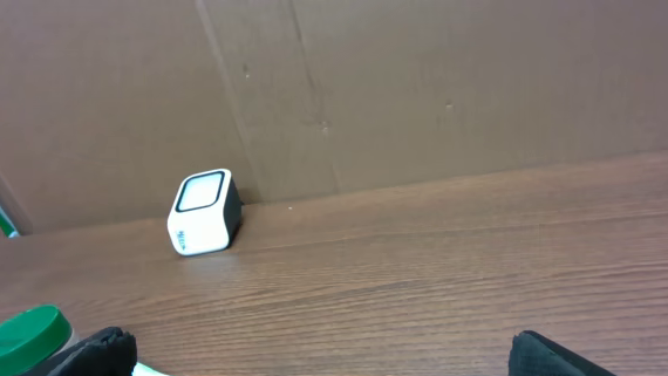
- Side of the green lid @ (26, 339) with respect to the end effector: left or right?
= left
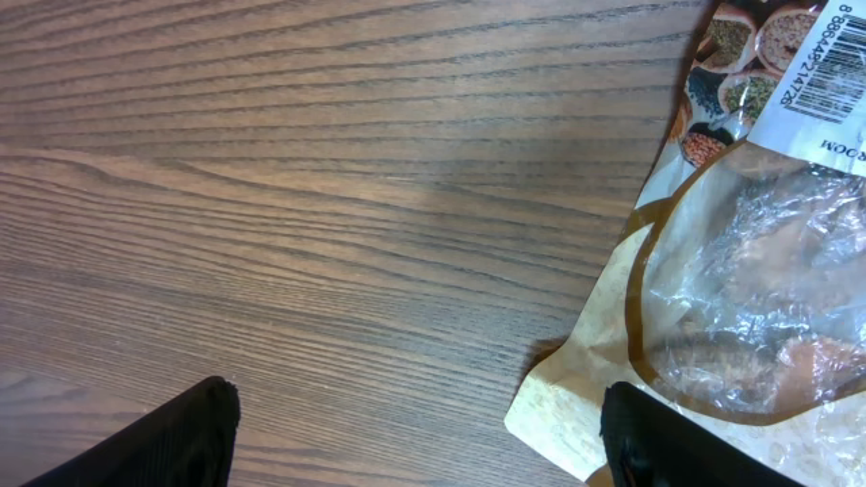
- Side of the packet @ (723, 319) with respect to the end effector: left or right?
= right
